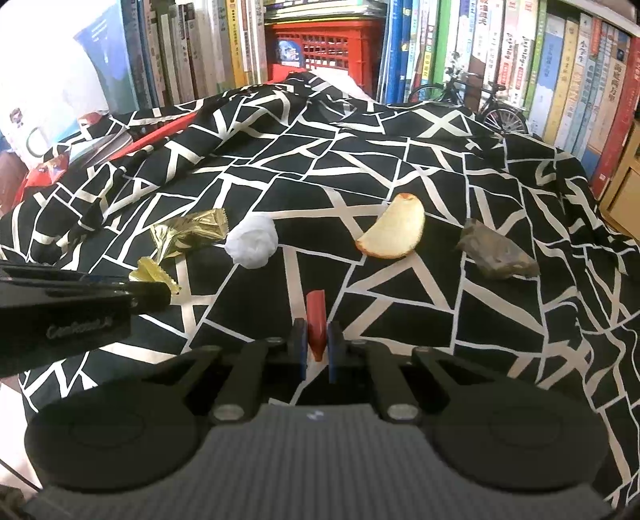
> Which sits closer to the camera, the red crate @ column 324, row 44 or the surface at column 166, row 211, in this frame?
The surface at column 166, row 211 is closest.
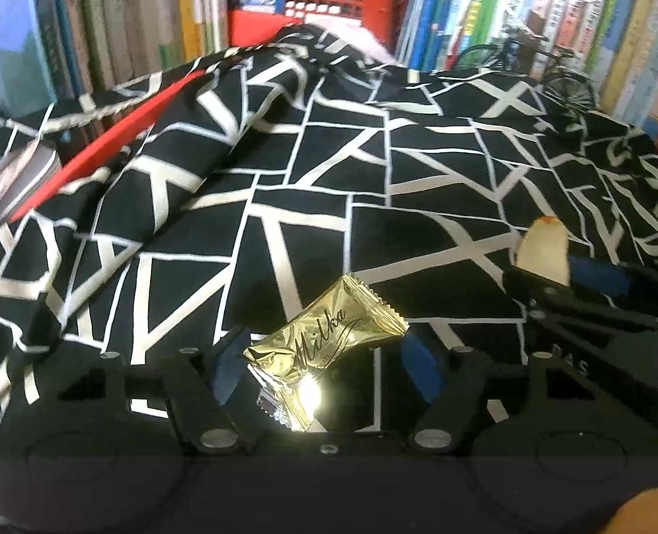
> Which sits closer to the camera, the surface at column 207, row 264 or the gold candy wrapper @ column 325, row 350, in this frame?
The gold candy wrapper @ column 325, row 350 is closest.
